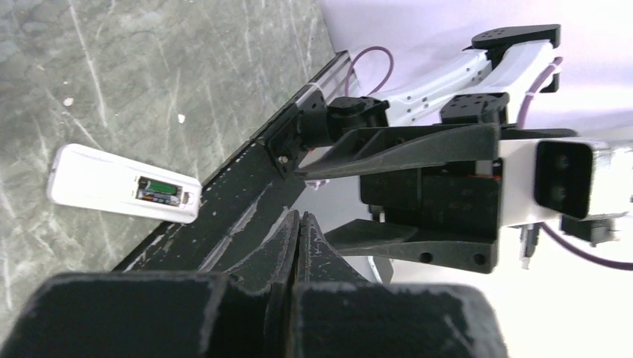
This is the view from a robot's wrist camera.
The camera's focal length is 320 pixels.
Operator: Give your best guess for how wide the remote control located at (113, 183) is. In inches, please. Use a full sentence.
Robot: The real width of the remote control located at (113, 183) is roughly 1.9in.
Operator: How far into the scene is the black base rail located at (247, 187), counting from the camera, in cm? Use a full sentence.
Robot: Relative to the camera, the black base rail located at (247, 187) sits at a depth of 43.4cm.
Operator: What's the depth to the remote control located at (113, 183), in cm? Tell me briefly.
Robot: The depth of the remote control located at (113, 183) is 26.8cm.
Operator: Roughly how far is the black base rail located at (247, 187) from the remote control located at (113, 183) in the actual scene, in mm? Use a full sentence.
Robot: Measured point to point, the black base rail located at (247, 187) and the remote control located at (113, 183) are 184mm apart.
